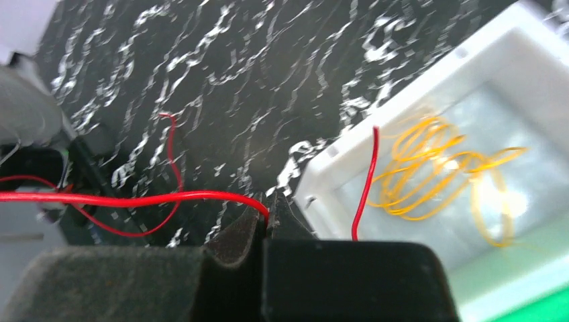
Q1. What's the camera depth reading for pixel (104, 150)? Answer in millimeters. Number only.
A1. 422

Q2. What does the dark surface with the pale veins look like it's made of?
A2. It looks like black marble with white veins, or something patterned to look like it.

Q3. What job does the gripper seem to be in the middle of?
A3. Handling a red cord or wire

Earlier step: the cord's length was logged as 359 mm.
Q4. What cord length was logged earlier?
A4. The logged cord length was 359 mm.

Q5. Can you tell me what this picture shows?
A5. A dark gripper is at a red cord above a black, white-veined surface, with a pale bin holding a bundled yellow cord beside it.

